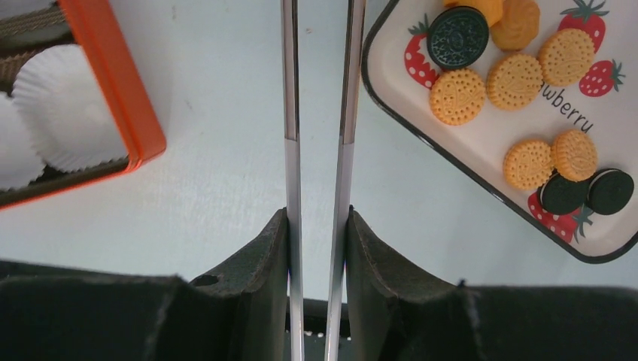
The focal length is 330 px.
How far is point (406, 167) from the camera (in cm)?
30.4
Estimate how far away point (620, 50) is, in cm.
29.1
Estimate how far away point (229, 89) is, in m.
0.268
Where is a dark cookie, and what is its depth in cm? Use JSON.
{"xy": [459, 29], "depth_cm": 24.8}
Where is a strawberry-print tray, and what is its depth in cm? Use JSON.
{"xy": [592, 107], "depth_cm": 30.3}
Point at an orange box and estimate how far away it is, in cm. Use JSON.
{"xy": [89, 16], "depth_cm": 20.5}
